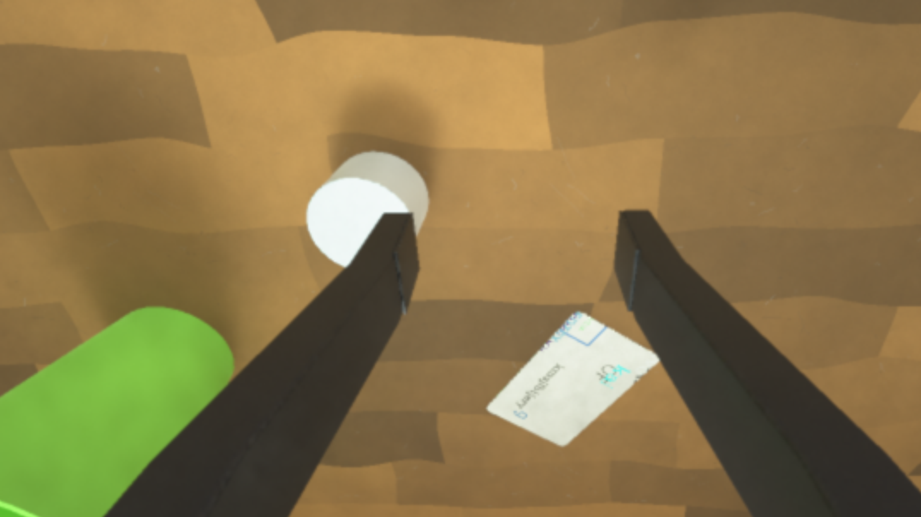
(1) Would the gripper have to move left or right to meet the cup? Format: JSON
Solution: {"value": "left"}
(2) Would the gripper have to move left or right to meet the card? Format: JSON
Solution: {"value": "right"}
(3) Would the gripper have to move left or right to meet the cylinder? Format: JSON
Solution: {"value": "left"}
